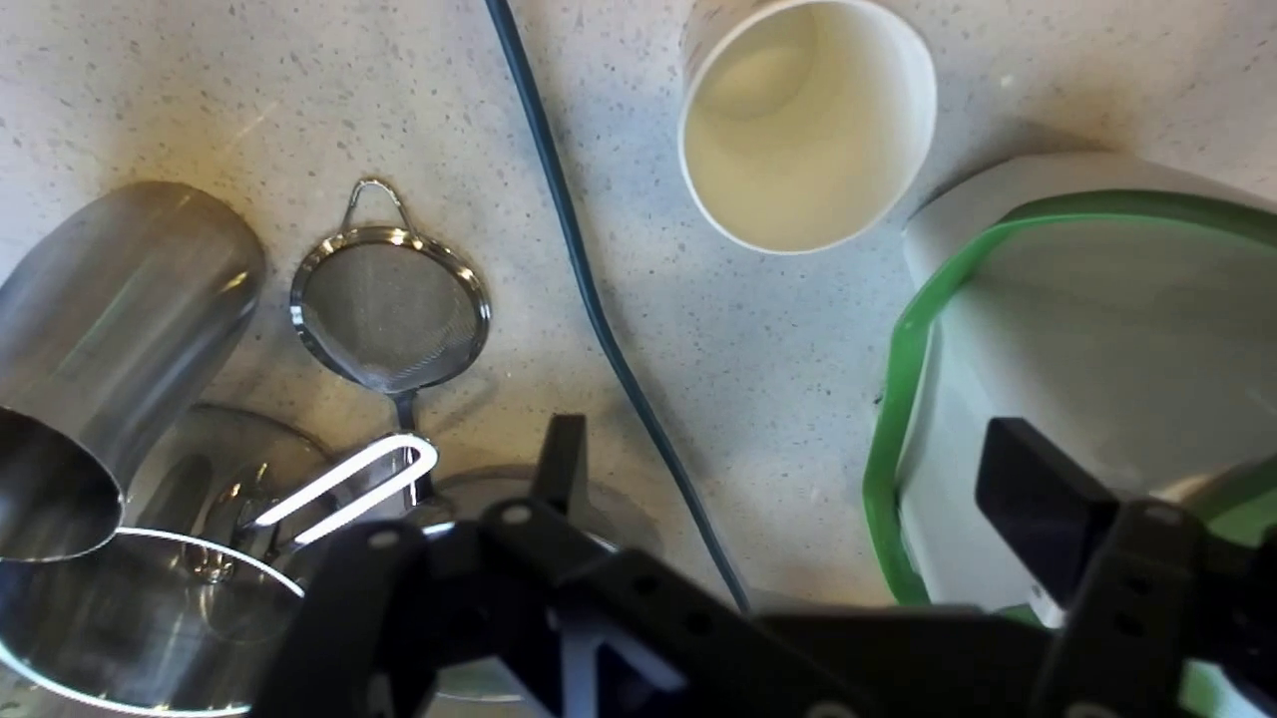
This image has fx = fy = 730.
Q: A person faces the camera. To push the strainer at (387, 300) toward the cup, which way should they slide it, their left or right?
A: Left.
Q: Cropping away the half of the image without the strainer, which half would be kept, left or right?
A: Left.
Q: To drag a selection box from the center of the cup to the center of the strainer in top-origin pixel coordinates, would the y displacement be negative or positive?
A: Positive.
